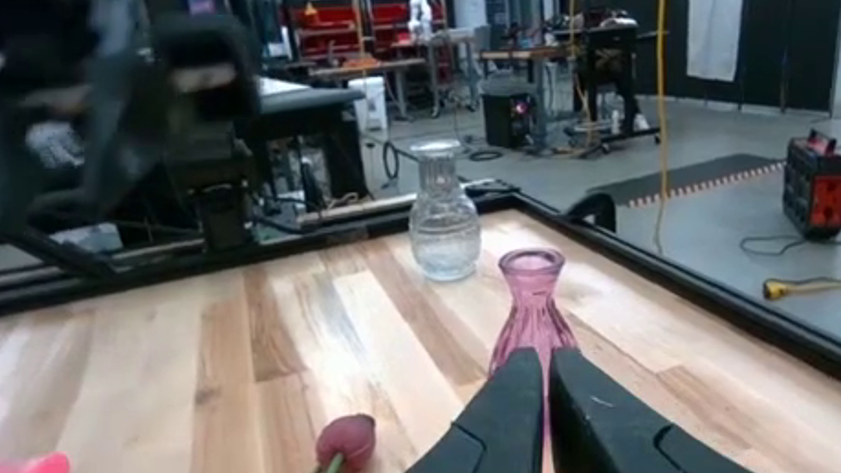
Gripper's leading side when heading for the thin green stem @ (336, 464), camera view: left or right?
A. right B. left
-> B
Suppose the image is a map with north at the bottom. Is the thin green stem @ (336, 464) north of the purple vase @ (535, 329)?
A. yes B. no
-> A
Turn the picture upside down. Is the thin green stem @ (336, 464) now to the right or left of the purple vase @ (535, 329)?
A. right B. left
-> A
